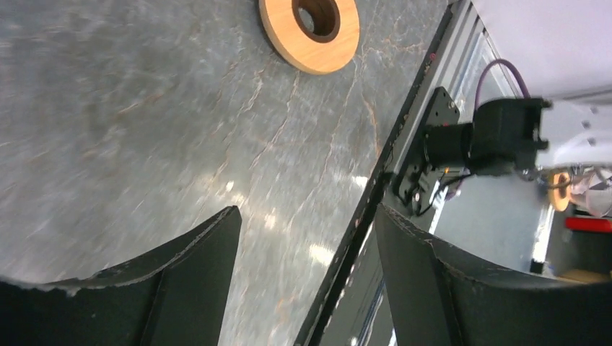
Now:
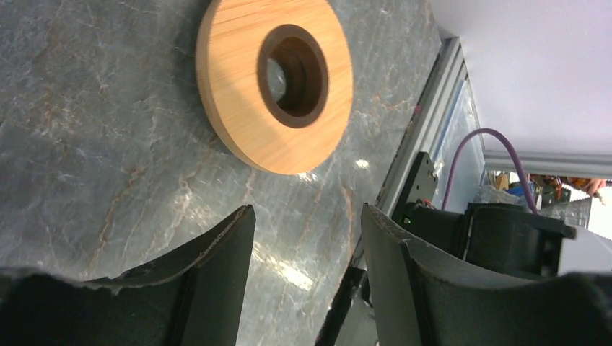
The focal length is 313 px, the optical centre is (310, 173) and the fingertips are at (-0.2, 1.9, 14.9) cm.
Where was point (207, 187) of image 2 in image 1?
[270, 80]
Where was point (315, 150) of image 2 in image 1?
[334, 59]
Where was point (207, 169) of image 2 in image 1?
[269, 69]
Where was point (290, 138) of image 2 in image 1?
[316, 48]
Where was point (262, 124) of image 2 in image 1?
[298, 37]
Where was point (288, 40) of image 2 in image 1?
out of view
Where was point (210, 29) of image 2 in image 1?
out of view
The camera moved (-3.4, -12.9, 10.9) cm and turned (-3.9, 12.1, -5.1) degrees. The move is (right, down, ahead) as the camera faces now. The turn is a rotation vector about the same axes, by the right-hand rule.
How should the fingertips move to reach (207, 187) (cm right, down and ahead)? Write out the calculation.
Same point in image 1: (270, 80)
Lens distortion: small
Without the rotation = (270, 80) rotated by (3.9, -12.1, 5.1) degrees = (208, 44)
Disparity in y = 44 - 187 = -143 px
Pixels from centre = 44 - 173 = -129 px
Depth = (focal length * move down - pixels from centre * move ahead) / disparity = (313 * (-12.9) - (-129) * 10.9) / (-143) = (-4037.7 - (-1406.1)) / (-143) = -2631.6 / (-143) = 18.4 cm
Right of the camera = (x - centre x) * depth / focal length = (207 - 310) * 18.4 / 313 = -6.1 cm
Down from the camera = (y - centre y) * depth / focal length = (187 - 173) * 18.4 / 313 = 0.8 cm
From the fingertips = (right, down, depth) - fingertips = (-6.1, 0.8, 18.4) - (-0.2, 1.9, 14.9) = (-5.9, -1.1, 3.5) cm
Would closing now pinch that exact spot? no
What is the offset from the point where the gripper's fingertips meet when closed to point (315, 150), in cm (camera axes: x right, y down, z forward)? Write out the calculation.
Same point in image 1: (334, 59)
Lens distortion: small
Without the rotation = (334, 59) rotated by (3.9, -12.1, 5.1) degrees = (279, 34)
Disparity in y = 34 - 150 = -116 px
Pixels from centre = 34 - 173 = -139 px
Depth = (focal length * move down - pixels from centre * move ahead) / disparity = (313 * (-12.9) - (-139) * 10.9) / (-116) = (-4037.7 - (-1515.1)) / (-116) = -2522.6 / (-116) = 21.7 cm
Right of the camera = (x - centre x) * depth / focal length = (315 - 310) * 21.7 / 313 = 0.3 cm
Down from the camera = (y - centre y) * depth / focal length = (150 - 173) * 21.7 / 313 = -1.6 cm
From the fingertips = (right, down, depth) - fingertips = (0.3, -1.6, 21.7) - (-0.2, 1.9, 14.9) = (0.5, -3.5, 6.8) cm
Would closing now pinch that exact spot? no
